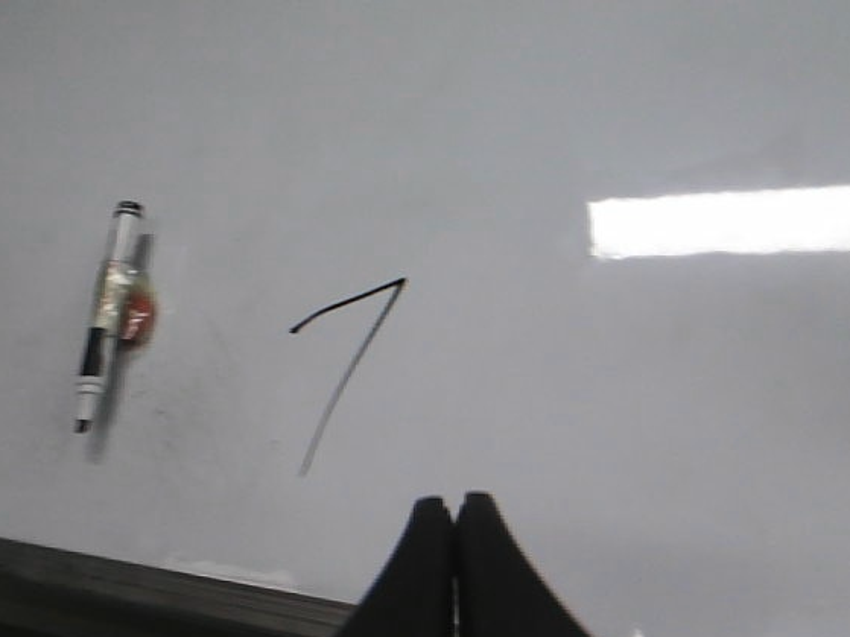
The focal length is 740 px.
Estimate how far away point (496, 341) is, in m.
0.360
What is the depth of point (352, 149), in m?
0.429
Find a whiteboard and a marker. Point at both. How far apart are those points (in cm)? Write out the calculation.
Whiteboard: at (695, 432), depth ≈ 31.7 cm
Marker: at (117, 274), depth ≈ 42.2 cm
Gap in the image plane ≈ 30.2 cm
Depth gap = 42.2 − 31.7 = 10.5 cm
Straight-line distance = √(gap in the image plane² + depth gap²) = √(30.2² + 10.5²) = 32.0 cm
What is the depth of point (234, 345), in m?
0.409
